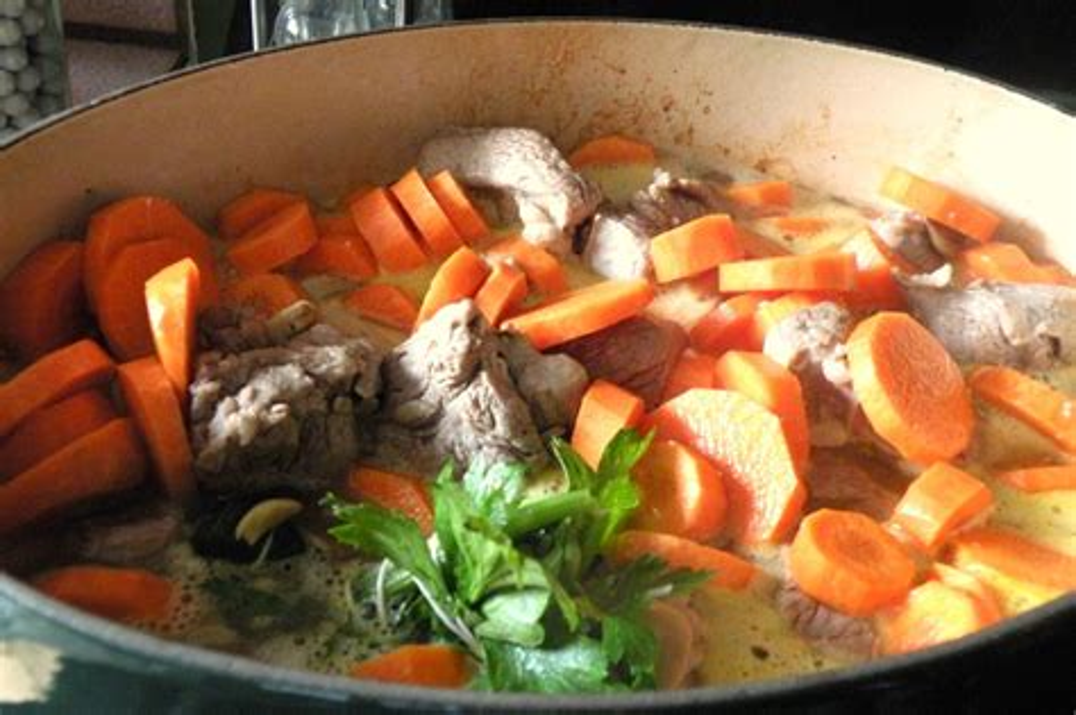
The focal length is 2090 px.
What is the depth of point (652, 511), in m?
0.475
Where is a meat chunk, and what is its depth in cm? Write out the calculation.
Pixel: (282, 411)
Edges: (194, 452), (380, 364)
Size in the image = sqrt((380 - 194)^2 + (452 - 364)^2) = 206 px
Physical size: about 4.7 cm
Distance = focal length * physical size / size in the image = 2090 * 4.7 / 206 = 47.7 cm
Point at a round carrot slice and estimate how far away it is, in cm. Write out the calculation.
Pixel: (911, 389)
Edges: (868, 318), (952, 457)
Size in the image = sqrt((952 - 868)^2 + (457 - 318)^2) = 162 px
Physical size: about 3.9 cm
Distance = focal length * physical size / size in the image = 2090 * 3.9 / 162 = 50.3 cm
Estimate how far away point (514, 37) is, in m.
0.594
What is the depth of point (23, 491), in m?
0.463
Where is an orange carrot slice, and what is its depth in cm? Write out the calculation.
Pixel: (741, 459)
Edges: (688, 391), (793, 527)
Size in the image = sqrt((793 - 688)^2 + (527 - 391)^2) = 172 px
Physical size: about 4.0 cm
Distance = focal length * physical size / size in the image = 2090 * 4.0 / 172 = 48.6 cm
